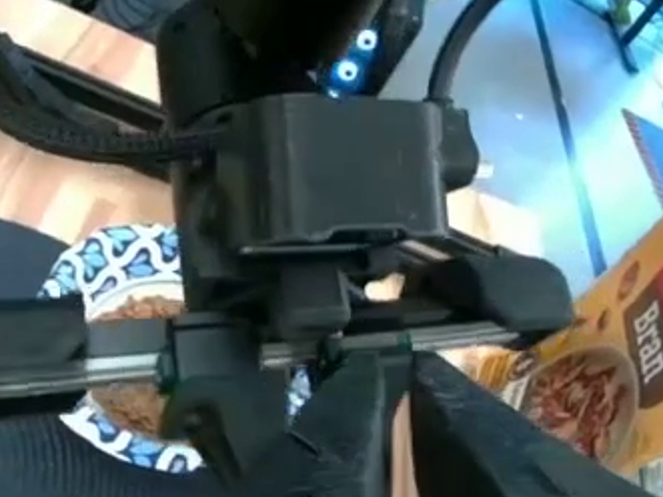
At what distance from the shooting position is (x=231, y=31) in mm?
210

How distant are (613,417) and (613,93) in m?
3.866

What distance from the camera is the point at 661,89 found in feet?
13.800

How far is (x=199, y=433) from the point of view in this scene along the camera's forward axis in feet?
0.607

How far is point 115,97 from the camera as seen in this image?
1.915 feet

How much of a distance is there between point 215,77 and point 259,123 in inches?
2.55

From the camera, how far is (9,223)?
0.474 metres

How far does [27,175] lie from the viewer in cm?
50.9

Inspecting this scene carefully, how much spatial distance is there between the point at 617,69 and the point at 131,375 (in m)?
4.489

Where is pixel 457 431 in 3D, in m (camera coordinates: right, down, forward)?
(0.015, 0.021, 0.075)

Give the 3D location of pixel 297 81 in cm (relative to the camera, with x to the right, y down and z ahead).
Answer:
(-1.1, -5.3, 20.9)

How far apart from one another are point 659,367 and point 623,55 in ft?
14.906

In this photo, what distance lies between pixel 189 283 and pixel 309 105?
0.073m

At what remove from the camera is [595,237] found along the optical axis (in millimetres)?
2611

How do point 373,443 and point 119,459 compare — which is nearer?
point 373,443

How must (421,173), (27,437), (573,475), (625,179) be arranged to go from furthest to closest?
(625,179), (27,437), (421,173), (573,475)

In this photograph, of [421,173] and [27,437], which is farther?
[27,437]

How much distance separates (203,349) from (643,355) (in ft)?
1.001

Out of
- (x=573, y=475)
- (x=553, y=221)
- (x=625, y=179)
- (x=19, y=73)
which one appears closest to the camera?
(x=573, y=475)

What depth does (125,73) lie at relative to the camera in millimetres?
638

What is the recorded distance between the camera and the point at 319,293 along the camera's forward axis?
0.605 feet

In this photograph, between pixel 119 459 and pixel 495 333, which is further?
pixel 119 459

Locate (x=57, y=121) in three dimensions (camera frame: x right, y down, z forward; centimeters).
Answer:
(-22.3, -10.3, 53.8)
